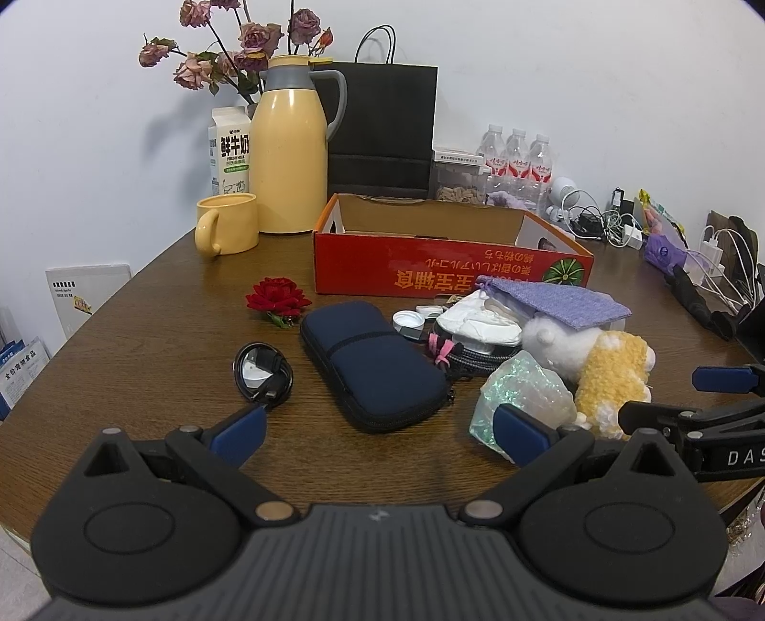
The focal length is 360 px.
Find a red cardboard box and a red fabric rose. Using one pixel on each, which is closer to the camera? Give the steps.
Red cardboard box: at (373, 246), depth ≈ 36.7 cm
Red fabric rose: at (277, 296), depth ≈ 33.0 cm
Comparison: 33.0 < 36.7
Answer: red fabric rose
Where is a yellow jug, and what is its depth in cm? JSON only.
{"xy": [290, 132], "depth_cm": 50.8}
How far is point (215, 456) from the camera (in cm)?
8.0
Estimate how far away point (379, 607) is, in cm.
3.9
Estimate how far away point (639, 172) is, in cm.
78.6
